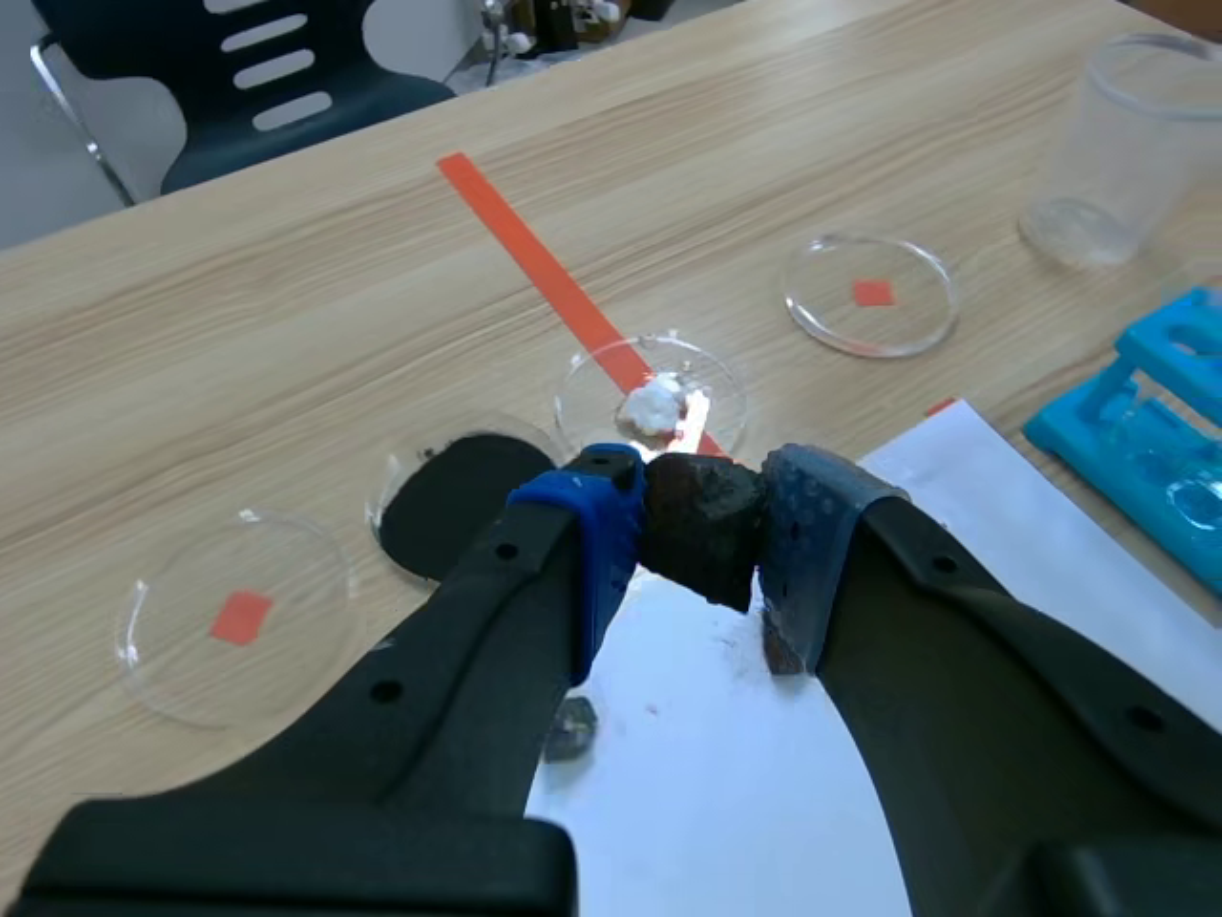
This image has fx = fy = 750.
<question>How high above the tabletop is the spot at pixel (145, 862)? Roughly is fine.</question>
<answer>23 centimetres.</answer>
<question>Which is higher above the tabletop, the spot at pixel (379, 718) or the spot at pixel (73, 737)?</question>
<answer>The spot at pixel (379, 718).</answer>
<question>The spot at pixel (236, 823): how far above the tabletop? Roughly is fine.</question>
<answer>22 centimetres.</answer>
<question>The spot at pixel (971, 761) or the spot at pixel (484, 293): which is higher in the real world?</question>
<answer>The spot at pixel (971, 761).</answer>
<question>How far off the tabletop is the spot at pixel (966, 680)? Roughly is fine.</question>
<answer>19 centimetres.</answer>
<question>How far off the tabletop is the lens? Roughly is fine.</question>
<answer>28 centimetres.</answer>
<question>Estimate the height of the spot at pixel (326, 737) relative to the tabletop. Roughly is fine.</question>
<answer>21 centimetres.</answer>
